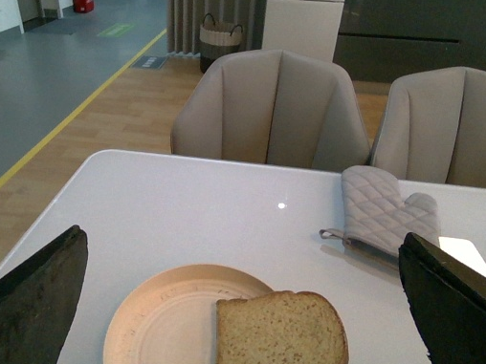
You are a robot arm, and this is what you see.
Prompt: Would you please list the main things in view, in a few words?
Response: Bread, plate, oven mitt, table, chairs, basket

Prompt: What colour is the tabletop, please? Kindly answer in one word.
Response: White

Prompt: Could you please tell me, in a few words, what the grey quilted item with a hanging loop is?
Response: An oven mitt

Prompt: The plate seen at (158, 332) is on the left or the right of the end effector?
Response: left

